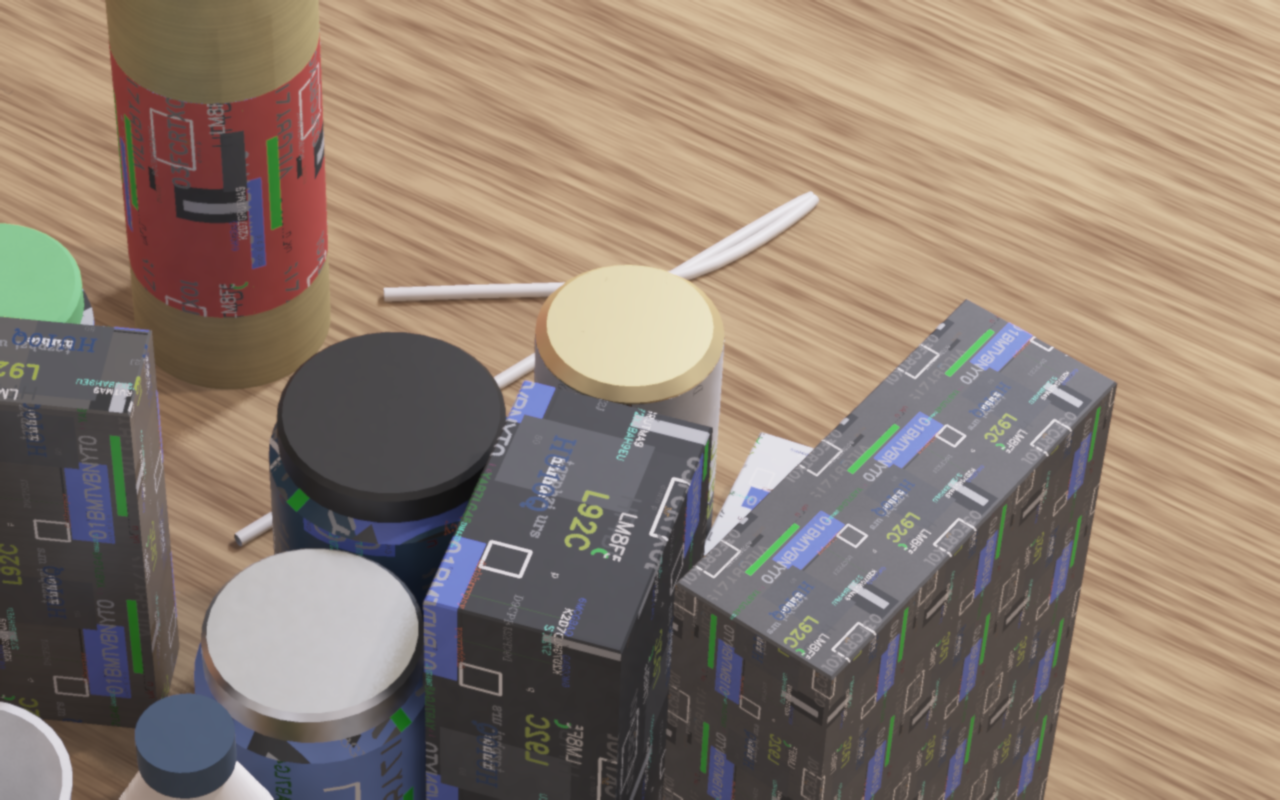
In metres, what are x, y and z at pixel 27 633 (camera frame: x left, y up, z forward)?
(0.212, -0.081, 1.366)

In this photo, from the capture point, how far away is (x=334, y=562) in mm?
1312

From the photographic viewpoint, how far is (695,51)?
1.649m

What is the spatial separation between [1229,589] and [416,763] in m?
0.331

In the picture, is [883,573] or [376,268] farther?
[376,268]

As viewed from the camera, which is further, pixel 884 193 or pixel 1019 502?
pixel 884 193

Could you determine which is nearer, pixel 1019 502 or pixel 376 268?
pixel 1019 502

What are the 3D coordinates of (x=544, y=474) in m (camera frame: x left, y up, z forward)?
(0.031, -0.024, 1.278)

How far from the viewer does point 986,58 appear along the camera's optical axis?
5.419 feet

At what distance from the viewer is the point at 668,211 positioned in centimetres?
158.5

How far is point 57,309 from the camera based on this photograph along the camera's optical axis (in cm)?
134.6

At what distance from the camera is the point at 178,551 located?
4.780 feet

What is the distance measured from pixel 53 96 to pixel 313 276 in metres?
0.187

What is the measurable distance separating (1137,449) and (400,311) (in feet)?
0.954

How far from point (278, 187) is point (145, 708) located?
0.198m

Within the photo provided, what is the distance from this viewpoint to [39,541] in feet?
4.359

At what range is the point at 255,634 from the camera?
1290mm
